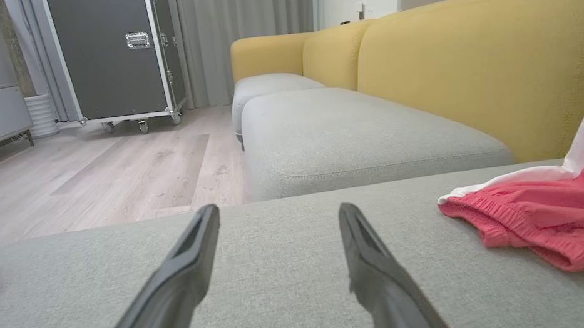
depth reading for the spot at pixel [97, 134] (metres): 2.597
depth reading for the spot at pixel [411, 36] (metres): 1.143
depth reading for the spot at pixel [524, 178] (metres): 0.294
